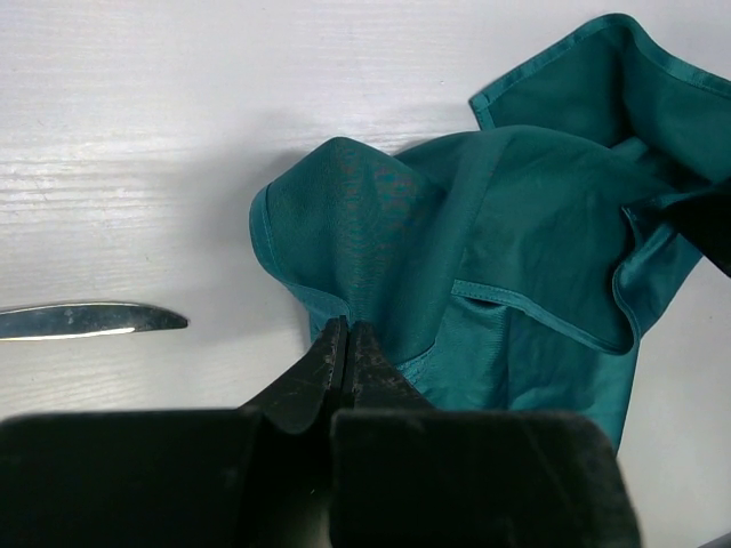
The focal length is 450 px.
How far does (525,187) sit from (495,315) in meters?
0.079

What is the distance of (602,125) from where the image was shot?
11.83 inches

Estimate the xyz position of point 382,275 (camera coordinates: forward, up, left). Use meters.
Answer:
(0.190, 0.002, -0.006)

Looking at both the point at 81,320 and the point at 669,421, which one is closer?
the point at 81,320

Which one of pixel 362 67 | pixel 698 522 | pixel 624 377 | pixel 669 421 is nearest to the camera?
pixel 362 67

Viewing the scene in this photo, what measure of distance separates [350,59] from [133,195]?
13.0cm

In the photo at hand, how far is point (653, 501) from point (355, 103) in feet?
1.406

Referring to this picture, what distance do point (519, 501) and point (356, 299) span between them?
158mm

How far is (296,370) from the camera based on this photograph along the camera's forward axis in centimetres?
9.8

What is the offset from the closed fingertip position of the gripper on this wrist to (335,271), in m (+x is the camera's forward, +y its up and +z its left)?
(0.040, 0.020, 0.008)

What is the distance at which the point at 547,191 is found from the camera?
26.8 centimetres

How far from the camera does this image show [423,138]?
0.847 feet

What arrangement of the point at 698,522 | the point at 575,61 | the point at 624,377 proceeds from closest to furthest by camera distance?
the point at 575,61 < the point at 624,377 < the point at 698,522

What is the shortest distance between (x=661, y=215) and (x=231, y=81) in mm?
279

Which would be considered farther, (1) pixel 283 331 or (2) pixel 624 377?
(2) pixel 624 377

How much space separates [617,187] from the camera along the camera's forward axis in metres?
0.292

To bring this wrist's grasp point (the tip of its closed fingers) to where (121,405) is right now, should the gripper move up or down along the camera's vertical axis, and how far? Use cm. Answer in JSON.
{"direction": "down", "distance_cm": 4.8}

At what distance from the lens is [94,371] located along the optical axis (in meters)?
0.220

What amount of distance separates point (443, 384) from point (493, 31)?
0.701 ft

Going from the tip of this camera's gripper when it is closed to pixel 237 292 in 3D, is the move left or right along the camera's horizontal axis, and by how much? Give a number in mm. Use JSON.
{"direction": "left", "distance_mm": 64}

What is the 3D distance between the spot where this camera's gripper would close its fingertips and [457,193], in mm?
87

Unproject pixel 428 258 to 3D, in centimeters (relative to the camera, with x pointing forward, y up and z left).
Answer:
(19.1, 0.9, -2.6)

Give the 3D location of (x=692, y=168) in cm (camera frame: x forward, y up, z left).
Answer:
(28.2, 7.2, -20.7)

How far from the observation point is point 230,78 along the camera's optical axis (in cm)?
21.7

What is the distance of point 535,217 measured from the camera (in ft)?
0.866

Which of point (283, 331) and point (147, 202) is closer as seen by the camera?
point (147, 202)

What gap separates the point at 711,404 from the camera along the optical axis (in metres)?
0.404
